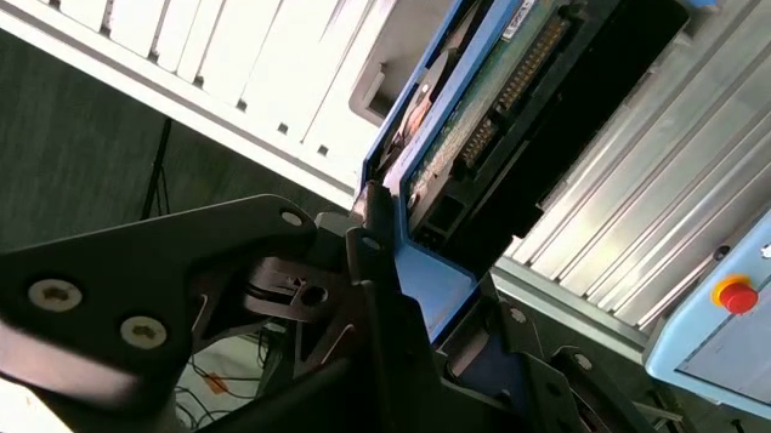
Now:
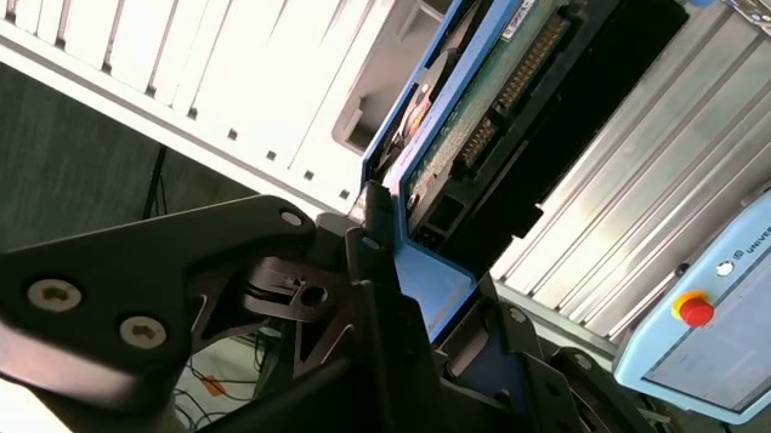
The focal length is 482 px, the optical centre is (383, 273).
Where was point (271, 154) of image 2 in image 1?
[283, 127]
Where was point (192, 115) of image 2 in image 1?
[198, 84]
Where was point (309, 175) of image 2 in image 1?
[323, 150]
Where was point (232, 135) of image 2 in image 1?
[241, 106]
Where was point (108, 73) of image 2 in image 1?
[107, 36]
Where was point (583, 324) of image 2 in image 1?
[612, 312]
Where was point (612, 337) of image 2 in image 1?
[642, 327]
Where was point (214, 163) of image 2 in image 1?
[221, 136]
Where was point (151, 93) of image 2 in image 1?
[153, 59]
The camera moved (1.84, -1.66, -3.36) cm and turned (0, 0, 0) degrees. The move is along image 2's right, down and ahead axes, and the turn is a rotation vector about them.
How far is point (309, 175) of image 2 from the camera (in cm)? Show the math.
In image 1: (323, 150)
Lens distortion: small
Without the rotation = (323, 150) rotated by (0, 0, 0) degrees = (323, 150)
Disparity in y = 150 - 175 = -25 px
Pixels from centre = 150 - 273 = -123 px
Depth = (focal length · move down - pixels from centre · move ahead) / disparity = (482 · (-1.66) - (-123) · (-3.36)) / (-25) = (-800.12 - 413.28) / (-25) = -1213.4 / (-25) = 48.5 cm
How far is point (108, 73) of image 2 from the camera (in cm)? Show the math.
In image 1: (107, 36)
Lens distortion: small
Without the rotation = (107, 36) rotated by (0, 0, 0) degrees = (107, 36)
Disparity in y = 36 - 73 = -37 px
Pixels from centre = 36 - 273 = -237 px
Depth = (focal length · move down - pixels from centre · move ahead) / disparity = (482 · (-1.66) - (-237) · (-3.36)) / (-37) = (-800.12 - 796.32) / (-37) = -1596.44 / (-37) = 43.1 cm
